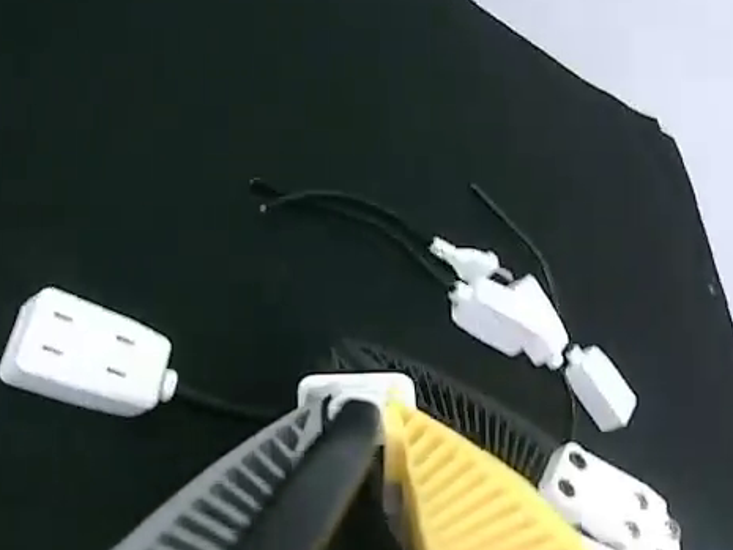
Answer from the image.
> Please tell me the depth of pixel column 133, row 412 as seen from the camera.
a) 54 mm
b) 574 mm
c) 261 mm
d) 119 mm
c)
> Please tell me the depth of pixel column 450, row 46 as seen from the camera.
a) 936 mm
b) 287 mm
c) 1691 mm
d) 519 mm
d)
> Please tell me the depth of the white outlet socket @ column 82, row 355 as seen from the camera.
a) 56 mm
b) 245 mm
c) 515 mm
d) 117 mm
b)
